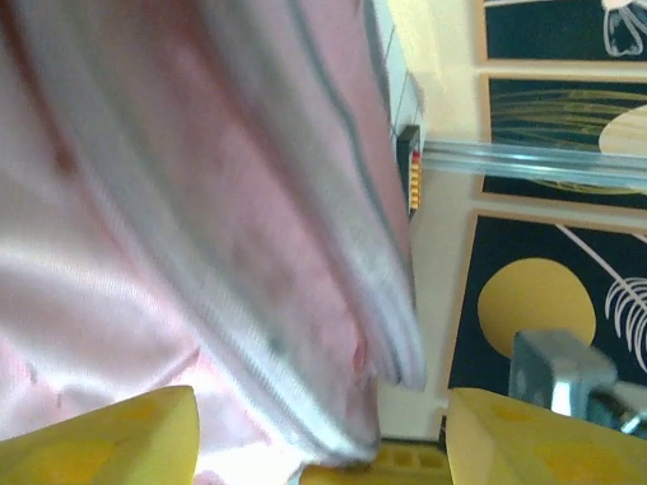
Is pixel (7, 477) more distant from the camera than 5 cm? yes
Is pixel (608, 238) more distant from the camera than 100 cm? no
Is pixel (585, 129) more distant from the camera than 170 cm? no
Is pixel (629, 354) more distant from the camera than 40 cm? yes
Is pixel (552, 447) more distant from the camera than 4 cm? yes
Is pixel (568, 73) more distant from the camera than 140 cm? no
